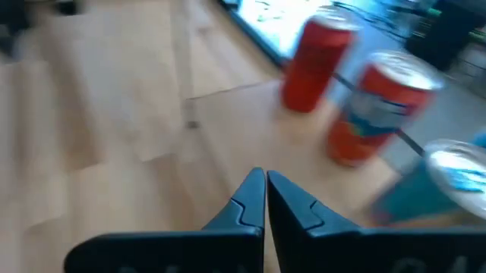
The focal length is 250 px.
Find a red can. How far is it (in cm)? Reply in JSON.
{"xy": [400, 83], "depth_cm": 20.2}
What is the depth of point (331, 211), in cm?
6.7
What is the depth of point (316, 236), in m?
0.05
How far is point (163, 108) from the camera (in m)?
0.37
